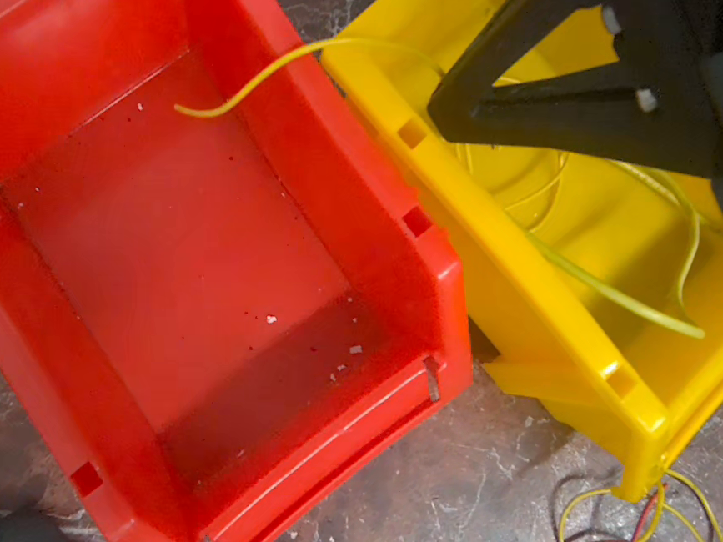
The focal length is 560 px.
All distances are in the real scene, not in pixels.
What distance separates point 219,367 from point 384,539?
0.094 m

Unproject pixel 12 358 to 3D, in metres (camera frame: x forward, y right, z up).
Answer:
(0.134, -0.093, -0.022)

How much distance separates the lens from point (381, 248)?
0.609ft

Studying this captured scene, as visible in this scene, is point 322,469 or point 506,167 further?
point 506,167

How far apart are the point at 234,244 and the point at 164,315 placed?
0.131ft

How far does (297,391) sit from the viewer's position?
0.742 ft

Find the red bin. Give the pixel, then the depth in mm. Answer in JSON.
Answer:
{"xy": [79, 27], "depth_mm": 173}

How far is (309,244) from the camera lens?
0.236 meters

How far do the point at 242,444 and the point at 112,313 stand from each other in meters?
0.072

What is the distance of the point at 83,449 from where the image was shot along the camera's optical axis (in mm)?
136

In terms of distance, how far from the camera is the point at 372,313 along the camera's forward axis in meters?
0.237

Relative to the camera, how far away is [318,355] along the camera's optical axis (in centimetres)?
23.0

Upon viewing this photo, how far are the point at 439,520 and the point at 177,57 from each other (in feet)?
0.692

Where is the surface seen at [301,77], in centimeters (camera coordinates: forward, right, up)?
(16.5, -1.9, 5.2)

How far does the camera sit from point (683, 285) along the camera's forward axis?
265 millimetres

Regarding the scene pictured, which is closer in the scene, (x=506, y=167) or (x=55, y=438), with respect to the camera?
(x=55, y=438)

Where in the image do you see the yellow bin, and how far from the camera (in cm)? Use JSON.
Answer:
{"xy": [584, 355], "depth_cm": 17.4}

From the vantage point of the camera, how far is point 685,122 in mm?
147
